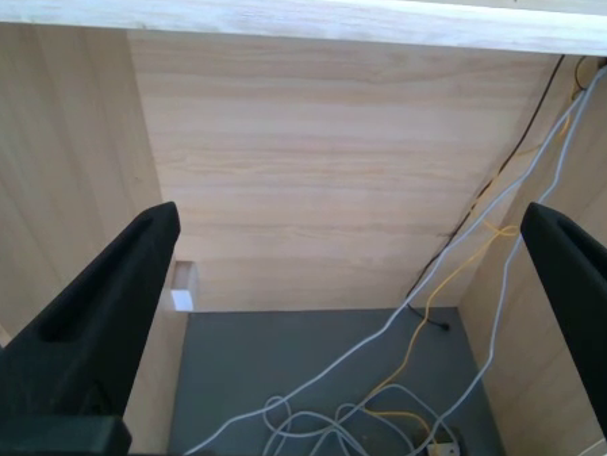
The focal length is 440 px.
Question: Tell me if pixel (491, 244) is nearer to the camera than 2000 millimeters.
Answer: Yes

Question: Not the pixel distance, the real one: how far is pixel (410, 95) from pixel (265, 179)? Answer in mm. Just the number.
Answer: 295

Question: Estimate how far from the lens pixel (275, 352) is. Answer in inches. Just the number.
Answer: 41.8

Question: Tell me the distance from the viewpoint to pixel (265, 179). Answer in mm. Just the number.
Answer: 833

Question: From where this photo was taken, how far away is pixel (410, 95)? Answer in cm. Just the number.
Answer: 74.1

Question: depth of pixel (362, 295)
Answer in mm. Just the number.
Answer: 1118

